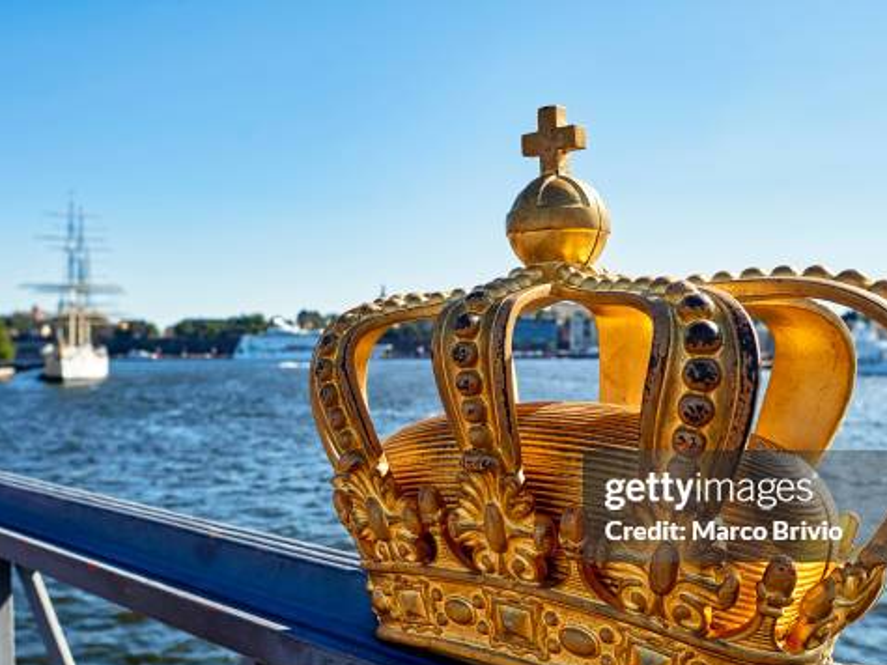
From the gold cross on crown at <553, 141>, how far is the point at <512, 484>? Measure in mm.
403mm
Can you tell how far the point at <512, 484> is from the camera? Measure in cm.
138.7cm
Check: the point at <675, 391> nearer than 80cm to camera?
No
